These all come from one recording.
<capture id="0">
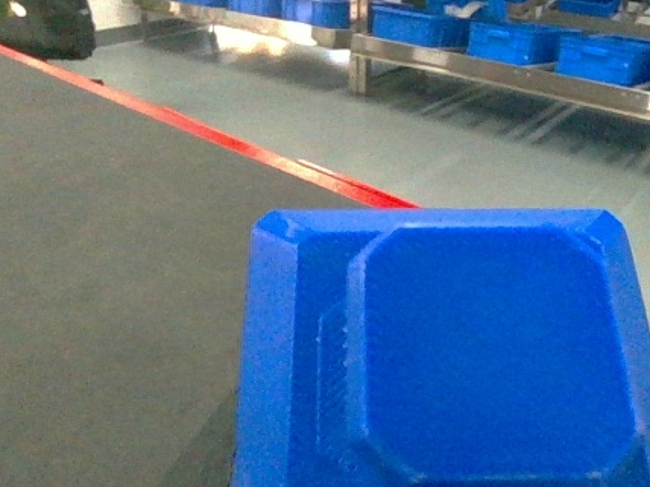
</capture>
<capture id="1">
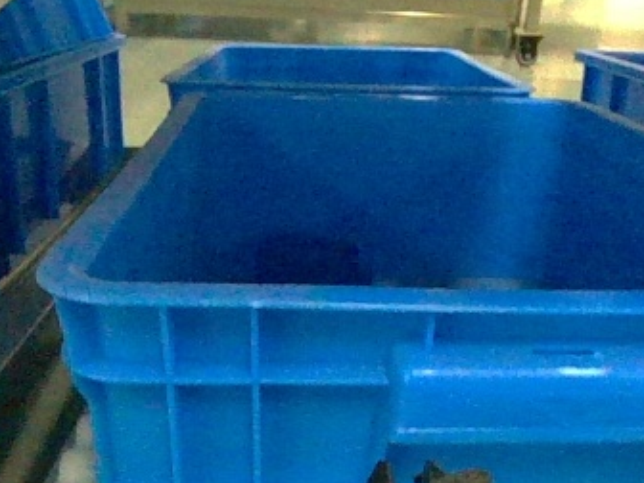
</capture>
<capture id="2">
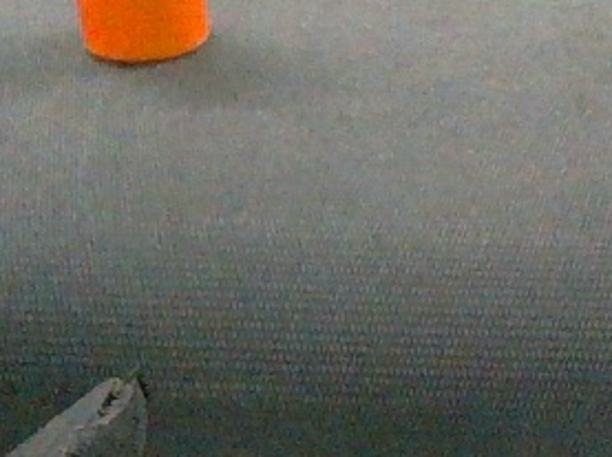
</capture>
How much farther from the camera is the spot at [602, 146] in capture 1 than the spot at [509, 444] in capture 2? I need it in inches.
13.0 inches.
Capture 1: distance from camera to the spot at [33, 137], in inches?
28.4 inches.
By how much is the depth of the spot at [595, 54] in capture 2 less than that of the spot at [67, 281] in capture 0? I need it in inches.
6.8 inches.
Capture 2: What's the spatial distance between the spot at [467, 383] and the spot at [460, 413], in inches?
0.3 inches.
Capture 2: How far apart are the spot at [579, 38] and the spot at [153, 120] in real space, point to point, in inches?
6.7 inches.
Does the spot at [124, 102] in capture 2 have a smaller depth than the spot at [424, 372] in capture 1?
No.
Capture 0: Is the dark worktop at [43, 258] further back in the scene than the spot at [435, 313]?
Yes.
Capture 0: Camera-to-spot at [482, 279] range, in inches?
2.6 inches.
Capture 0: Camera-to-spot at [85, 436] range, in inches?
14.2 inches.
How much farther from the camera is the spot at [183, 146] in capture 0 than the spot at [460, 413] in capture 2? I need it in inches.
20.7 inches.
